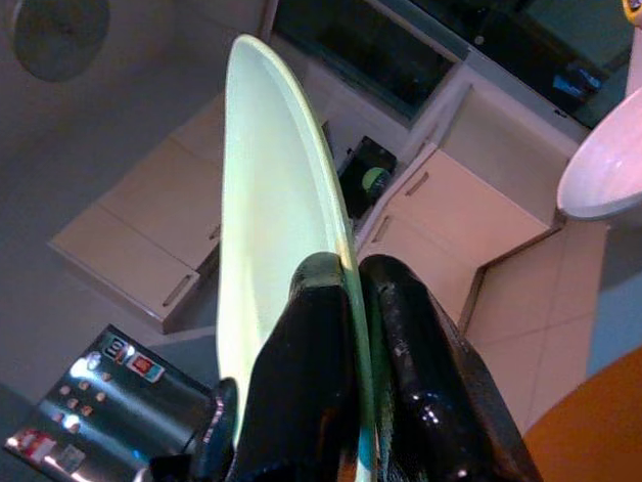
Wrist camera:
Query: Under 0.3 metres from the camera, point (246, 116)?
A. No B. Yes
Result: B
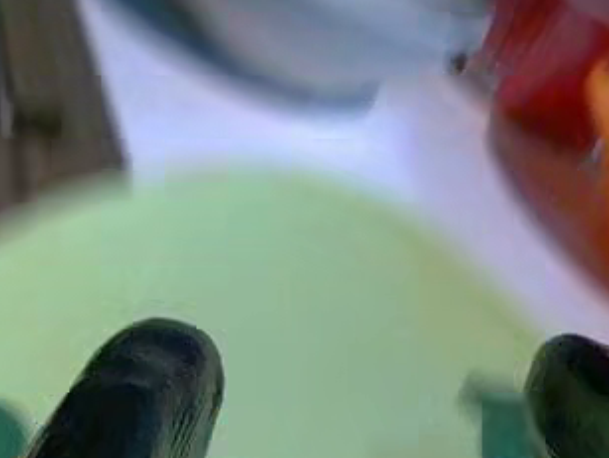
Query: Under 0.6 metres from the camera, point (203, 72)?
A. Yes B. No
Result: A
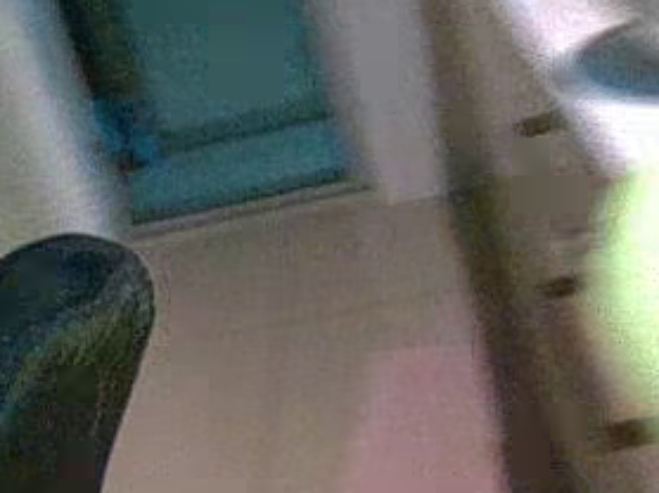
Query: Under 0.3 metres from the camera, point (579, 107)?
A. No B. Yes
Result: A
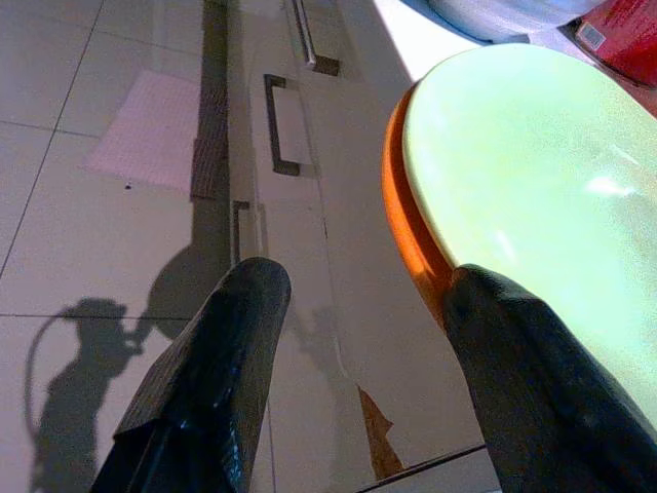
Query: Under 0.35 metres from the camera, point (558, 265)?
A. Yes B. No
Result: A
